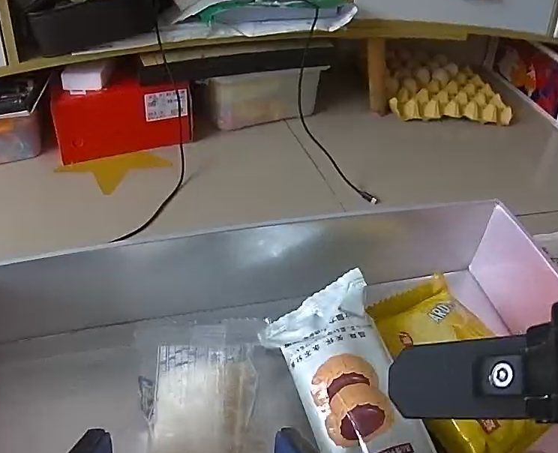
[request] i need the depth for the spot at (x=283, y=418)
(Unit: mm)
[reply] Looks like 205 millimeters.
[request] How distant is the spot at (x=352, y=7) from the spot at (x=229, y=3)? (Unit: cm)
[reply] Roughly 19.7 centimeters in a straight line.
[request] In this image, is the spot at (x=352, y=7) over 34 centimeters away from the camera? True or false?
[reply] True.
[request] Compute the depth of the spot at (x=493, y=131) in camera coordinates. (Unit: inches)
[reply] I'd estimate 43.5 inches.
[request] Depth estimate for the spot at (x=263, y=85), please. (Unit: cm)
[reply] 95.7 centimeters from the camera.
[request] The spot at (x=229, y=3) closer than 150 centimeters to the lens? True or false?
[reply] True.
